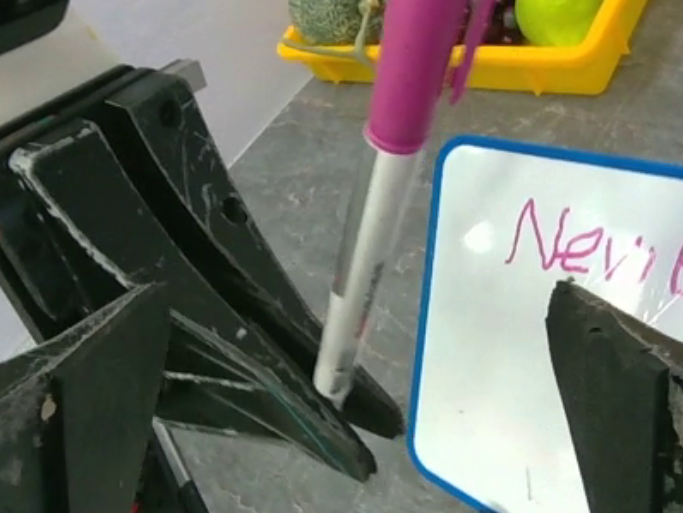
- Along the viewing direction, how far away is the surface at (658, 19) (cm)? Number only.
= 51.7
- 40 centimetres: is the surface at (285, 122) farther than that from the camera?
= Yes.
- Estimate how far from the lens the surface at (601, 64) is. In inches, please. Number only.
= 19.3
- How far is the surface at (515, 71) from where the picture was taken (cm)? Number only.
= 52.8
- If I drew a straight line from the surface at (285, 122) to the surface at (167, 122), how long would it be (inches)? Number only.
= 22.8
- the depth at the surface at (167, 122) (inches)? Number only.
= 7.4
